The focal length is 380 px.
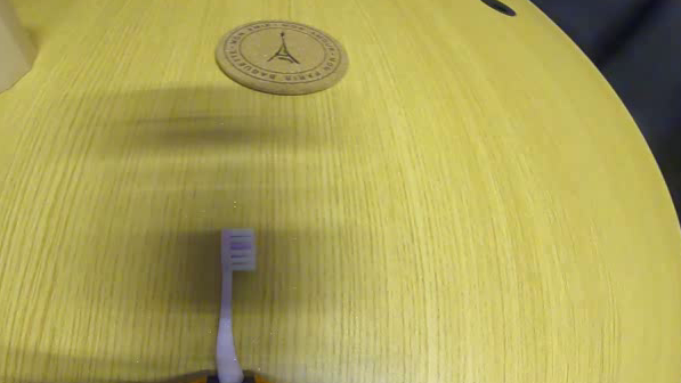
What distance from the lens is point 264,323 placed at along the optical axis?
15.4 cm

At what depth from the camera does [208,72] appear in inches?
8.93

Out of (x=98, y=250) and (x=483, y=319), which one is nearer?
(x=98, y=250)

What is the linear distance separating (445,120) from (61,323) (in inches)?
10.75

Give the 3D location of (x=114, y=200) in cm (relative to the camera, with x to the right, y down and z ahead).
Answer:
(-11.6, 0.3, 16.5)

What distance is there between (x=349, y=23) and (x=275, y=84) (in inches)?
4.84

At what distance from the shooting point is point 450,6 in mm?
370

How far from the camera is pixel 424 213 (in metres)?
0.21

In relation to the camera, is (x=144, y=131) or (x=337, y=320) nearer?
(x=337, y=320)

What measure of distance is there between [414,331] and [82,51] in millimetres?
317

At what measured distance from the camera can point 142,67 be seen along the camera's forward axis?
0.718ft

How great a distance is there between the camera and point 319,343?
15.5cm

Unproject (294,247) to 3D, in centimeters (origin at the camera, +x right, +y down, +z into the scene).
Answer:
(-2.2, 3.1, 17.6)

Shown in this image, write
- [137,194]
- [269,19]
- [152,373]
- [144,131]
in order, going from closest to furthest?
[152,373] → [137,194] → [144,131] → [269,19]

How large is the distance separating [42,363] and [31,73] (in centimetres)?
24.7

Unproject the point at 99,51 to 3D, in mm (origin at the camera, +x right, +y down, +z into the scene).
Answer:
(-173, -132, 221)

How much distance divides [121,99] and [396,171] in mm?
180

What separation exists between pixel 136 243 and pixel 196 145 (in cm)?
7.2

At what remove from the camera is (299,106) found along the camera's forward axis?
8.88 inches

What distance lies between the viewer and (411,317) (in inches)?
6.81

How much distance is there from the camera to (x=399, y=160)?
0.22m

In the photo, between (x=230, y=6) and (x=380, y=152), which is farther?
(x=230, y=6)

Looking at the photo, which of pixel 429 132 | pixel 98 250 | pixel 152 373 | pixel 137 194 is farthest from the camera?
pixel 429 132
